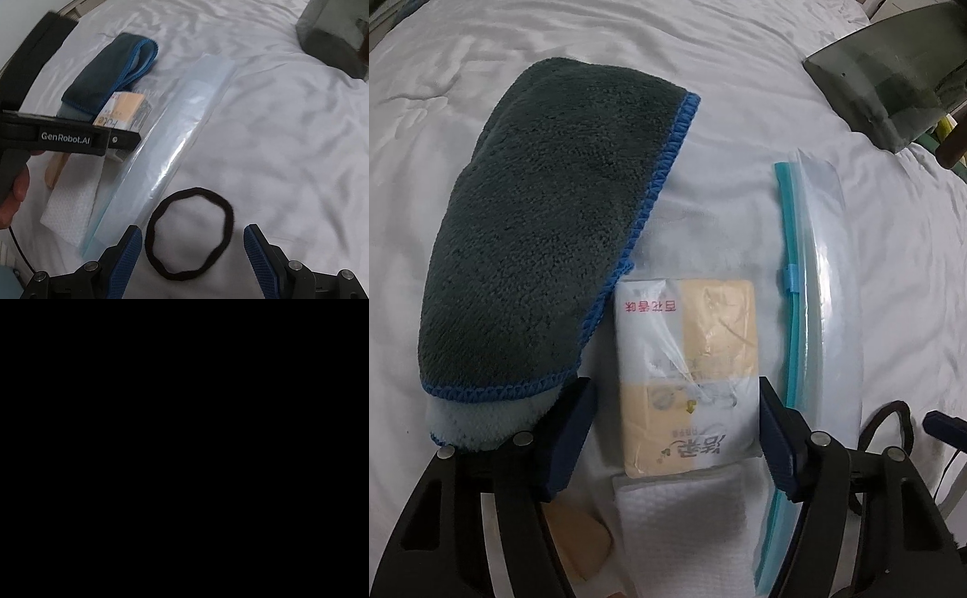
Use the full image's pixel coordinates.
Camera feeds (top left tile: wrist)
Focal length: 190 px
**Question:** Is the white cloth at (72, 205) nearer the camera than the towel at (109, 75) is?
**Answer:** Yes

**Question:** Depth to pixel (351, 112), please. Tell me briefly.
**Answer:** 14.1 cm, roughly.

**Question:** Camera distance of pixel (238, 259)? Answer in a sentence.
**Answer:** Its depth is about 11.6 cm.

